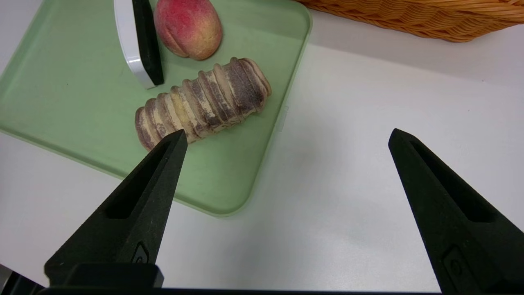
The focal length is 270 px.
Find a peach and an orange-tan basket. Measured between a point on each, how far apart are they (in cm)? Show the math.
Peach: pixel (188, 26), depth ≈ 27.4 cm
Orange-tan basket: pixel (455, 21), depth ≈ 24.9 cm
Gap across the image ≈ 26.0 cm
Depth gap = 27.4 - 24.9 = 2.5 cm
Total distance = √(gap across the image² + depth gap²) = √(26.0² + 2.5²) = 26.1 cm
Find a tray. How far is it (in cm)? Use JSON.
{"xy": [73, 94], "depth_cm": 34.6}
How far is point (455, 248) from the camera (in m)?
0.07
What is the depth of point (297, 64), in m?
0.31
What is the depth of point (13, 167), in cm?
33.6
